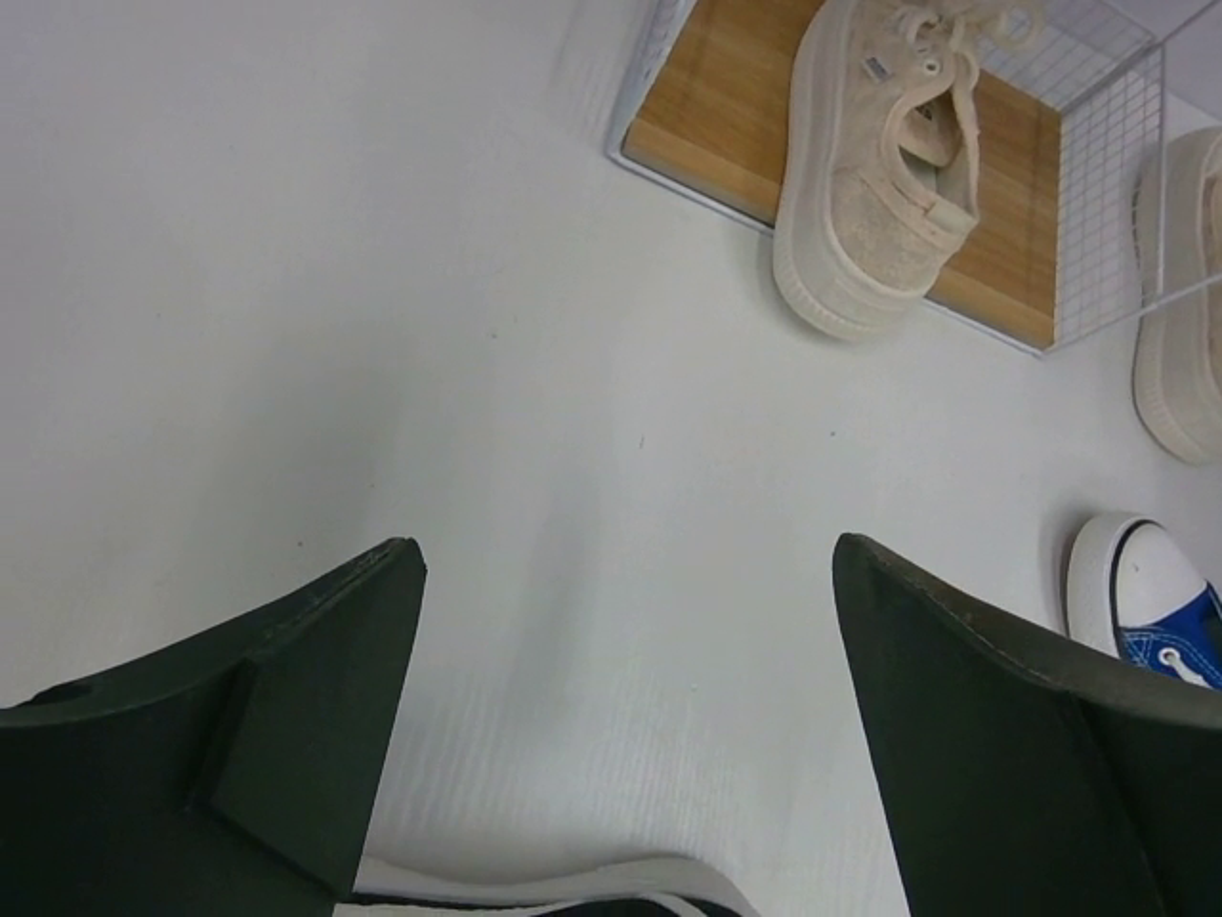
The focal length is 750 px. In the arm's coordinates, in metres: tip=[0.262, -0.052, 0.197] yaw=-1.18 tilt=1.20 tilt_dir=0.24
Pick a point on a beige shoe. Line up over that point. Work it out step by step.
Beige shoe: pixel (881, 205)
Spot straight below the gripper: (477, 628)
Error right in the image ≈ 0.157 m
Error up in the image ≈ 0.184 m
Image right, in the arm's axes = (cos(yaw), sin(yaw)) = (cos(-1.18), sin(-1.18)) = (0.381, -0.925)
Image up, in the arm's axes = (-sin(yaw), cos(yaw)) = (0.925, 0.381)
Move = error right × image right + error up × image up = 0.157 × (0.381, -0.925) + 0.184 × (0.925, 0.381) = (0.230, -0.075) m
Goal = tip + move = (0.262, -0.052) + (0.230, -0.075) = (0.492, -0.127) m
Distance to move = √(0.230² + (-0.075)²) = 0.242 m
Lined up to begin with (within 0.02 m)? 0.242 ≥ 0.02, so no
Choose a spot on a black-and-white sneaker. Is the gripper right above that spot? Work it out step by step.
Black-and-white sneaker: pixel (663, 887)
Spot straight below the gripper: (477, 628)
Error right in the image ≈ 0.070 m
Error up in the image ≈ -0.097 m
Image right, in the arm's axes = (cos(yaw), sin(yaw)) = (cos(-1.18), sin(-1.18)) = (0.381, -0.925)
Image up, in the arm's axes = (-sin(yaw), cos(yaw)) = (0.925, 0.381)
Move = error right × image right + error up × image up = 0.070 × (0.381, -0.925) + (-0.097) × (0.925, 0.381) = (-0.063, -0.102) m
Goal = tip + move = (0.262, -0.052) + (-0.063, -0.102) = (0.199, -0.154) m
Distance to move = √((-0.063)² + (-0.102)²) = 0.120 m
Lined up (within 0.02 m)? 0.120 ≥ 0.02, so no
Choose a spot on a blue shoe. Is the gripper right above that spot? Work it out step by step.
Blue shoe: pixel (1138, 600)
Spot straight below the gripper: (477, 628)
Error right in the image ≈ 0.340 m
Error up in the image ≈ 0.019 m
Image right, in the arm's axes = (cos(yaw), sin(yaw)) = (cos(-1.18), sin(-1.18)) = (0.381, -0.925)
Image up, in the arm's axes = (-sin(yaw), cos(yaw)) = (0.925, 0.381)
Move = error right × image right + error up × image up = 0.340 × (0.381, -0.925) + 0.019 × (0.925, 0.381) = (0.147, -0.307) m
Goal = tip + move = (0.262, -0.052) + (0.147, -0.307) = (0.409, -0.359) m
Distance to move = √(0.147² + (-0.307)²) = 0.340 m
Lined up (within 0.02 m)? 0.340 ≥ 0.02, so no
